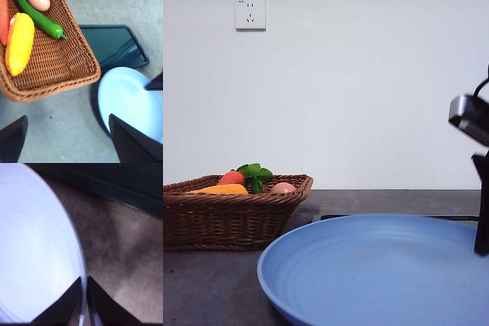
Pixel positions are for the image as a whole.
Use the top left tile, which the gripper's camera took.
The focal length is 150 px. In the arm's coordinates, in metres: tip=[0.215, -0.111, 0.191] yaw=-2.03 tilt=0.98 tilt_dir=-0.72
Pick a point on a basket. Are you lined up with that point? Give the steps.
Basket: pixel (59, 64)
Spot straight below the gripper: (32, 151)
Offset right in the image ≈ 0.035 m
Offset up in the image ≈ 0.180 m
Image right, in the arm's axes = (cos(yaw), sin(yaw)) = (cos(-2.03), sin(-2.03)) = (-0.443, -0.896)
Image up, in the arm's axes = (-sin(yaw), cos(yaw)) = (0.896, -0.443)
Move = offset right × image right + offset up × image up = 0.035 × (-0.443, -0.896) + 0.180 × (0.896, -0.443) = (0.146, -0.111) m
Goal = tip + move = (0.215, -0.111) + (0.146, -0.111) = (0.361, -0.222) m
Distance to move = √(0.146² + (-0.111)²) = 0.183 m
Lined up (within 0.02 m)? 0.183 ≥ 0.02, so no
